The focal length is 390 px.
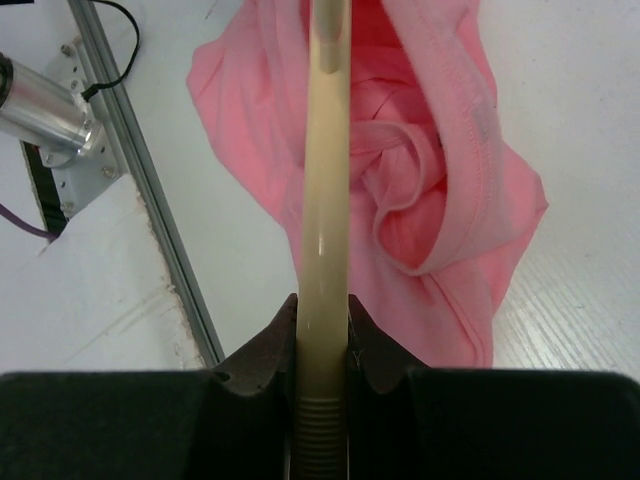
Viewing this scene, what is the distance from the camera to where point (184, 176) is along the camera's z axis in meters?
0.35

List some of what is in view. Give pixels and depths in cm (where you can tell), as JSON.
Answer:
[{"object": "t-shirt", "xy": [449, 130], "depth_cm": 16.8}, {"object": "hanger", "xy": [324, 180]}]

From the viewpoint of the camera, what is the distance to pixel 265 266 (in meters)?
0.31

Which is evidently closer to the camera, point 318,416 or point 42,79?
point 318,416

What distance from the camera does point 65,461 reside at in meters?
0.03

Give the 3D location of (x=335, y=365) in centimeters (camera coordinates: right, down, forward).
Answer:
(0.3, 3.0, 9.7)

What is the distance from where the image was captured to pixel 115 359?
1.131ft

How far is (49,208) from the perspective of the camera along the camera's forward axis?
0.41 meters

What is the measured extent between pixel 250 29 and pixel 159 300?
24.7 cm

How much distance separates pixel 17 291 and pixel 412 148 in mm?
428

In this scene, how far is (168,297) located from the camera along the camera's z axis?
0.33m

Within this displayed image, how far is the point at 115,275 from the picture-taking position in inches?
14.21

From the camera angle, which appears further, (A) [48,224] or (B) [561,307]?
(A) [48,224]

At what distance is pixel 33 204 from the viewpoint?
427mm

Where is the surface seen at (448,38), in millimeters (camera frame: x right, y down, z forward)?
(51, -83, 158)

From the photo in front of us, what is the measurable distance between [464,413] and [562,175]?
0.25 metres

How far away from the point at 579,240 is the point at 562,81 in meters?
0.10
